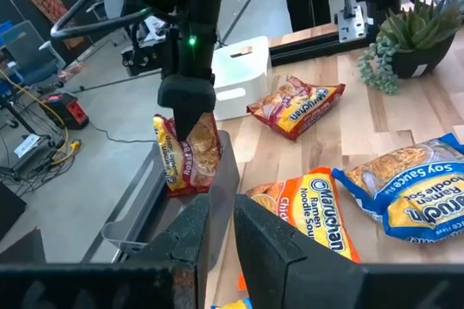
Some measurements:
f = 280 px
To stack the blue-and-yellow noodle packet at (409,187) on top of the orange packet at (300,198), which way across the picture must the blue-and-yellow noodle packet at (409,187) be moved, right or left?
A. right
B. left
B
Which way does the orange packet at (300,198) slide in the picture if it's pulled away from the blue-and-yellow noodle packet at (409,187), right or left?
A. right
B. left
B
